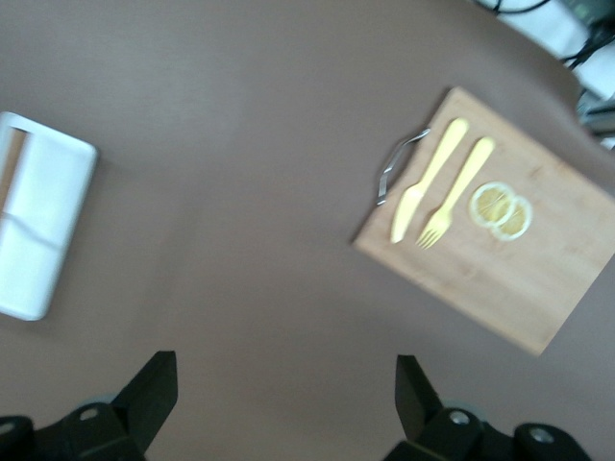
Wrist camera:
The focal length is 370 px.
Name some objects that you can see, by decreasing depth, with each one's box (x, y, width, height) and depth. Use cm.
wooden cutting board: [355, 88, 260, 266], 53.2 cm
lemon slice: [490, 196, 42, 45], 51.1 cm
lemon slice: [469, 182, 46, 46], 50.2 cm
yellow fork: [416, 137, 79, 112], 49.1 cm
yellow knife: [390, 118, 79, 125], 48.3 cm
white rectangular tray: [0, 112, 97, 209], 44.8 cm
brown wooden stick: [0, 129, 28, 81], 35.8 cm

